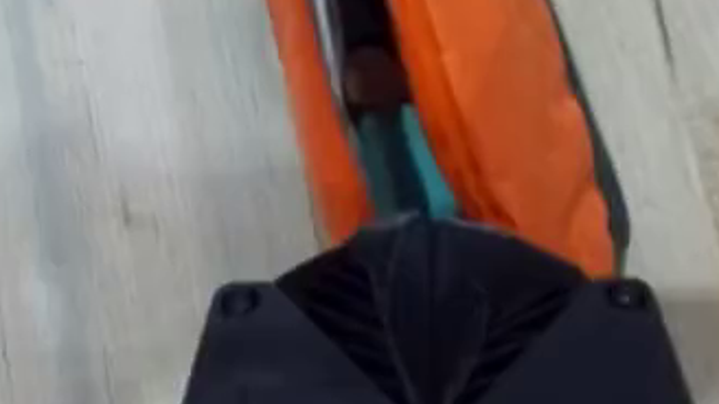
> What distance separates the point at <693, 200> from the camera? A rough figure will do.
26 centimeters
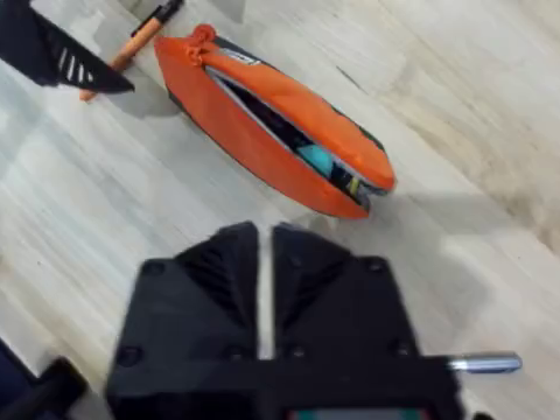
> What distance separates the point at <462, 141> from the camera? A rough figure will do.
38 centimeters
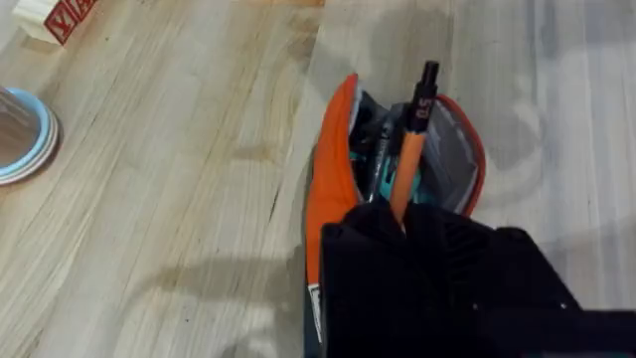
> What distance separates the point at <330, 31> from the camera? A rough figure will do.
37 centimeters
